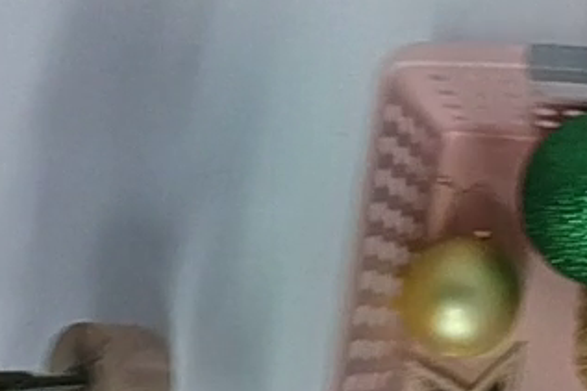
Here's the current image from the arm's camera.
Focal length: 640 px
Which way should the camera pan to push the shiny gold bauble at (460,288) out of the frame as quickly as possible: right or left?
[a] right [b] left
b

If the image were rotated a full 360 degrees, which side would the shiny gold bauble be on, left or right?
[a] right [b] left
a

